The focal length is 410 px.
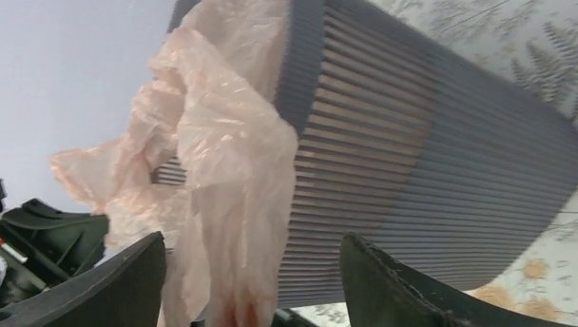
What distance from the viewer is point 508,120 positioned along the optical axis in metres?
0.283

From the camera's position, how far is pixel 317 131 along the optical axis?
0.192 meters

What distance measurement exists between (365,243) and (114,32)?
0.837 meters

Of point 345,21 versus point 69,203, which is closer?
point 345,21

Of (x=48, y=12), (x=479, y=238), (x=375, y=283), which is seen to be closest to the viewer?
(x=375, y=283)

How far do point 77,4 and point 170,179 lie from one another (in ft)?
1.986

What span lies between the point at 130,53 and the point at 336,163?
75.3 centimetres

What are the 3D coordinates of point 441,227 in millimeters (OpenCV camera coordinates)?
(103, 44, 286)

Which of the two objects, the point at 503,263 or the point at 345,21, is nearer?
the point at 345,21

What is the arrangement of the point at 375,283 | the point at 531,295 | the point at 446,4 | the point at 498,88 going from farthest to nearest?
the point at 446,4, the point at 531,295, the point at 498,88, the point at 375,283

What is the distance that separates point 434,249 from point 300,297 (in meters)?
0.109

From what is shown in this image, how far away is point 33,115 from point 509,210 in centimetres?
78.3

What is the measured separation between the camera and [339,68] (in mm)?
192

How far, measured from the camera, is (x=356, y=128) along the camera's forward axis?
0.206 metres

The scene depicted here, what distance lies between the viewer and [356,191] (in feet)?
0.738

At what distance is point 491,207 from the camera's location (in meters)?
0.305

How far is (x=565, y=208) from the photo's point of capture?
0.354 m

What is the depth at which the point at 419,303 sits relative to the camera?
0.267 feet

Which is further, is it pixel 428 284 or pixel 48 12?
pixel 48 12

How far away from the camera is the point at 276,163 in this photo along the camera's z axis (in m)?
0.160

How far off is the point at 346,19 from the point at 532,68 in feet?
0.919

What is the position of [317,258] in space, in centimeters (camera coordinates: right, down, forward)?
(1.6, 5.4, 23.4)

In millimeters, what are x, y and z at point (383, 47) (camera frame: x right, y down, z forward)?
(47, -58, 215)
